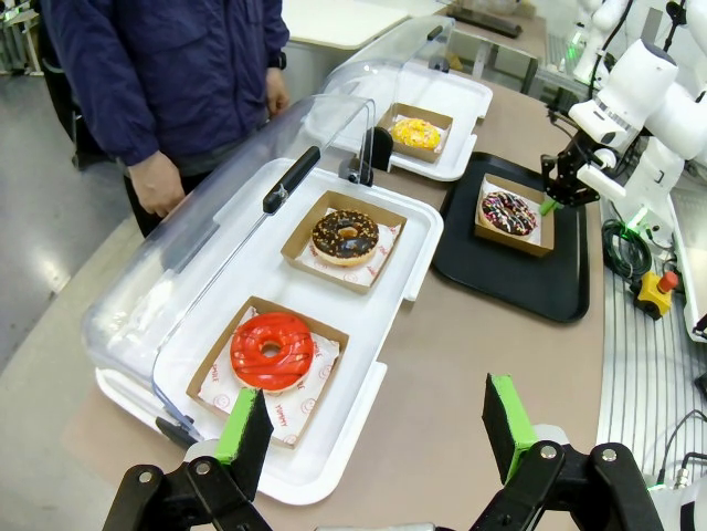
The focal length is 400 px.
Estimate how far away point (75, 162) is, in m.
1.92
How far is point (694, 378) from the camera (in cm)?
54.9
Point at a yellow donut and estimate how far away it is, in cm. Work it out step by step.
Location: (411, 132)
Edge pixels: (392, 128), (439, 136)
Size in the image = √((439 - 392)² + (136 - 128)²) = 48 px
Actual size ≈ 9.0 cm
Depth = focal length · actual size / size in the image = 400 · 9.0 / 48 = 75.0 cm
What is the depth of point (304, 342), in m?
0.43
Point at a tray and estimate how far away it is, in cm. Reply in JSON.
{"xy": [548, 287], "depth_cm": 56.2}
